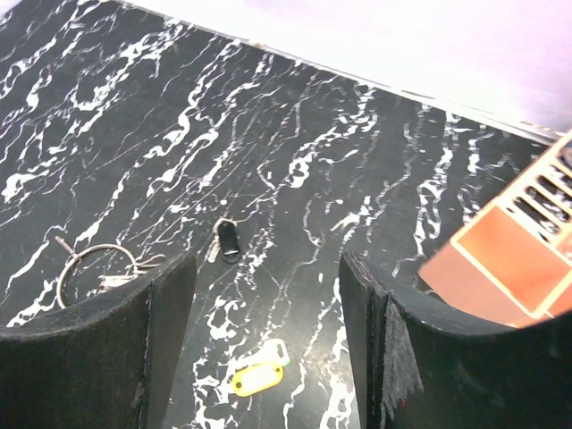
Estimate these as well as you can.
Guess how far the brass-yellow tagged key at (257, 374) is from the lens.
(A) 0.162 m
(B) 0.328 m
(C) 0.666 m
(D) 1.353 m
(B) 0.328 m
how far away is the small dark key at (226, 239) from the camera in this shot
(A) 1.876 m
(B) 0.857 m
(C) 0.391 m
(C) 0.391 m
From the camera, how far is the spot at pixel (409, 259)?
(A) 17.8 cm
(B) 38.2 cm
(B) 38.2 cm
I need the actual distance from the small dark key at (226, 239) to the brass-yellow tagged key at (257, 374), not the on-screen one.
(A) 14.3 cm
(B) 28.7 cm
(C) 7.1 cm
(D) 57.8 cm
(A) 14.3 cm
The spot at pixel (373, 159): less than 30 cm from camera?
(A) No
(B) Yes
(A) No
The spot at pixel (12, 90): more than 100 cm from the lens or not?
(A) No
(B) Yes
(A) No
